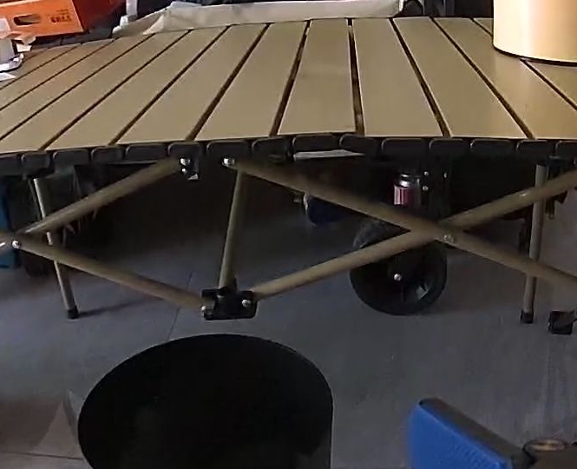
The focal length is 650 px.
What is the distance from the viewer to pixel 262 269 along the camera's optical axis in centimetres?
129.0

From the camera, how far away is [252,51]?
2.417 ft

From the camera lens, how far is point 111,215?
46.25 inches

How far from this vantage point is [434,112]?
47.9 centimetres

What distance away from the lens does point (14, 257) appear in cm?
133.9

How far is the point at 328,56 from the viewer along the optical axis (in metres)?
0.70

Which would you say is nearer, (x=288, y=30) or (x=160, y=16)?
(x=288, y=30)

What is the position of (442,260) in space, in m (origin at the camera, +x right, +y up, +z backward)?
(0.257, -0.041, -1.053)

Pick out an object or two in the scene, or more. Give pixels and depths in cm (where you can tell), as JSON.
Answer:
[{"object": "black bin", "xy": [206, 464], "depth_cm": 68.7}, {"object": "folding table", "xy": [286, 95]}]

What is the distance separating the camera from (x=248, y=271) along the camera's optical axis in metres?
1.28

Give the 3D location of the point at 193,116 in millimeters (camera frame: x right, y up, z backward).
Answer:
(-75, 94, -508)

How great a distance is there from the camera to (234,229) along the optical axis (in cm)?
67.2

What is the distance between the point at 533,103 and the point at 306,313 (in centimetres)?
71.3

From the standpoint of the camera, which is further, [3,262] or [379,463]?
[3,262]

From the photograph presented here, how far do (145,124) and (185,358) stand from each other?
24.3 centimetres

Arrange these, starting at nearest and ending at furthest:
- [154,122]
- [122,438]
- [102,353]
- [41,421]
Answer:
[154,122]
[122,438]
[41,421]
[102,353]

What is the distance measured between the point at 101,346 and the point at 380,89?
0.74 metres

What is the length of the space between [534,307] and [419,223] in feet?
2.18
